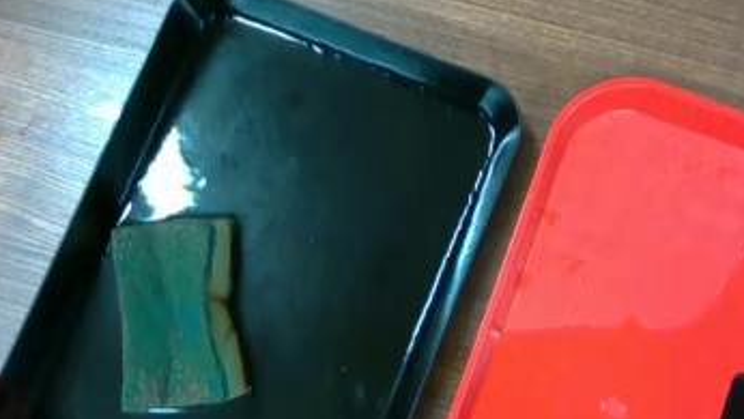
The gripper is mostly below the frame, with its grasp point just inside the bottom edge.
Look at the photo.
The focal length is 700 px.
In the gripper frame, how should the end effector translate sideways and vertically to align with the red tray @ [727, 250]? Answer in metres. Move 0.19 metres to the right and 0.13 metres down.
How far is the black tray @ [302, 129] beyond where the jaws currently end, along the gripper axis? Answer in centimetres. 28 centimetres along the approach axis.
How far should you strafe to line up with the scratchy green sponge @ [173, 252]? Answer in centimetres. Approximately 10 centimetres to the left.
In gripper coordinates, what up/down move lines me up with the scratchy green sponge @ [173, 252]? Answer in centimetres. Go 13 centimetres down.
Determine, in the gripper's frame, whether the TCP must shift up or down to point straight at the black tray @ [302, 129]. You'd move down.
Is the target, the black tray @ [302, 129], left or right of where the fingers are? Pretty sure it's left.
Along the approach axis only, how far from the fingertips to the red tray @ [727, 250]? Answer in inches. 9 inches in the pointing direction.
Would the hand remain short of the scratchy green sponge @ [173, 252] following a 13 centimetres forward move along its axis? yes
